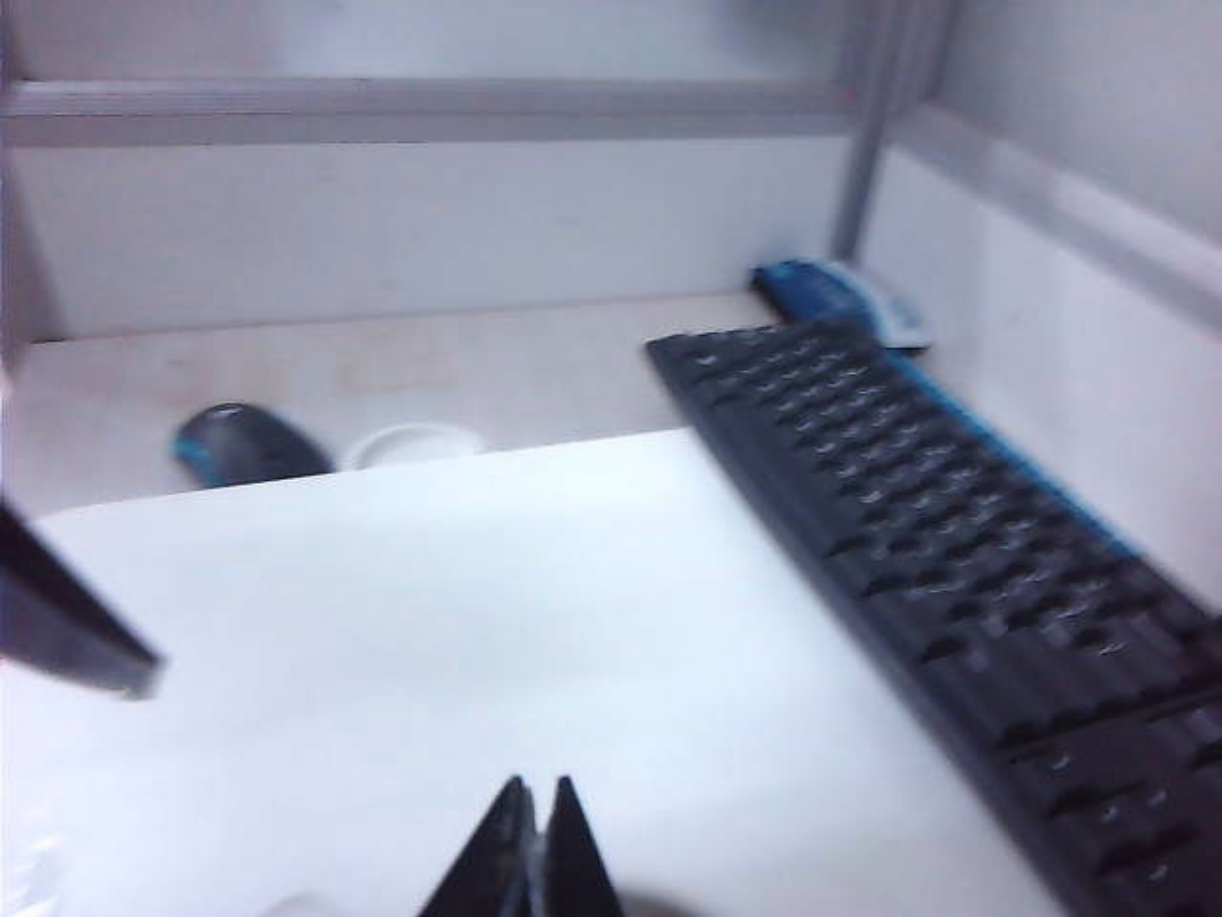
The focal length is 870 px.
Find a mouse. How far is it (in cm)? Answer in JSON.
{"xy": [235, 444], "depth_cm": 45.7}
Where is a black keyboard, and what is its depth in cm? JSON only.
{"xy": [1062, 669], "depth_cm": 30.5}
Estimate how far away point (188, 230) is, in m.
0.56
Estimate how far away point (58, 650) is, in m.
0.14
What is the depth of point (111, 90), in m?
0.51
